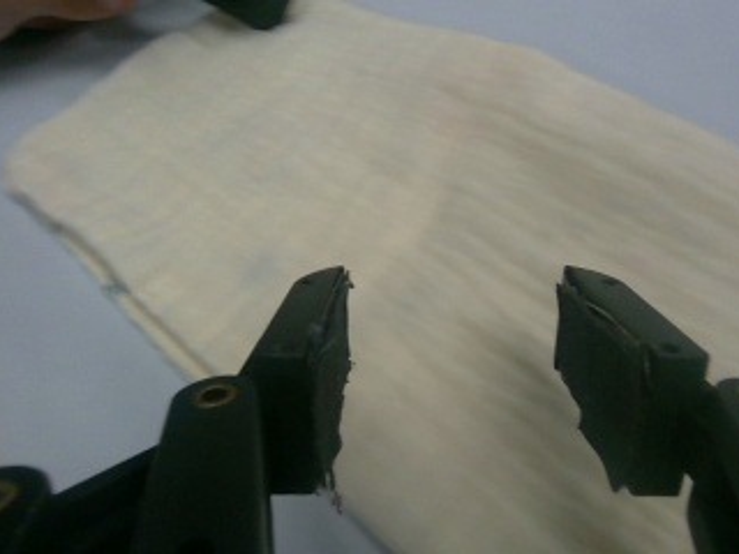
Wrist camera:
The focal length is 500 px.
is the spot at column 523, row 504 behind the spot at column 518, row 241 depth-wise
Nope.
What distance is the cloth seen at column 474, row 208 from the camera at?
15 cm.
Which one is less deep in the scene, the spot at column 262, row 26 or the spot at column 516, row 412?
The spot at column 516, row 412.
